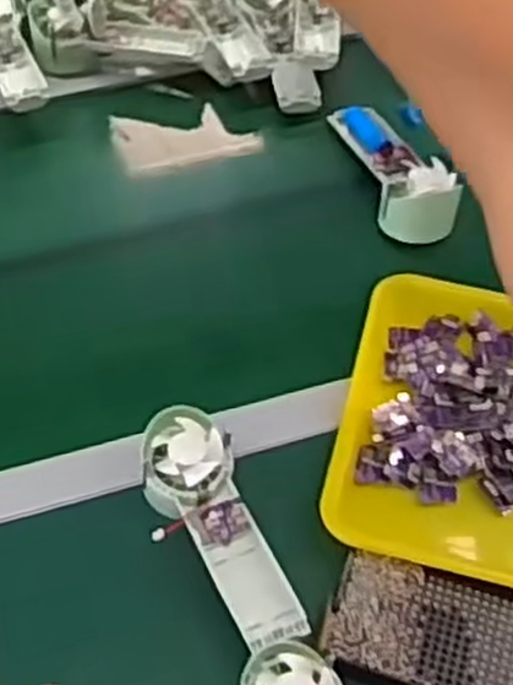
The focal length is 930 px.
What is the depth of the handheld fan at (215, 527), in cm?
62.4
